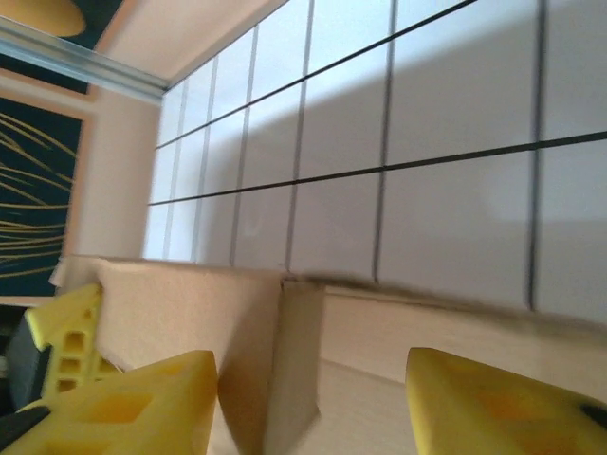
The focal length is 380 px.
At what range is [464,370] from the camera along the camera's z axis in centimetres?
7.6

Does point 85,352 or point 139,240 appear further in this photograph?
point 139,240

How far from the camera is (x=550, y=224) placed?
18.4 cm

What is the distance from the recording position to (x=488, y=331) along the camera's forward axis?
7.90 inches

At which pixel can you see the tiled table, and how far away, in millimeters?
(427,189), 240 millimeters

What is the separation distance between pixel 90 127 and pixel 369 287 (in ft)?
2.002

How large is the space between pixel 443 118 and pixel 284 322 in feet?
0.664

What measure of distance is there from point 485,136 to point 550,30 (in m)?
0.060

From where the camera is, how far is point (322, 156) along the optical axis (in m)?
0.320

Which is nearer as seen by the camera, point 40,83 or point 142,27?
point 142,27

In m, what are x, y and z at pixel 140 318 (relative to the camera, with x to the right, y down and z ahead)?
(-0.064, 0.034, 0.147)

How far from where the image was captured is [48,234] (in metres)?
0.606

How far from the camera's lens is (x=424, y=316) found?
231 mm

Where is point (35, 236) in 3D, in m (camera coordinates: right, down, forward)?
(-0.430, 0.008, 0.596)

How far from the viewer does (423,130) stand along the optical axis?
24.7 cm

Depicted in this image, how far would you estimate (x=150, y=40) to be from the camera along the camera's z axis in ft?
1.852

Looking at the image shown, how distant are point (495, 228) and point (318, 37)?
0.245 metres

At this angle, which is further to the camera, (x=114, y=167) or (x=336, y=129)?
(x=114, y=167)

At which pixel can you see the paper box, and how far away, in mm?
[189,303], 115 mm
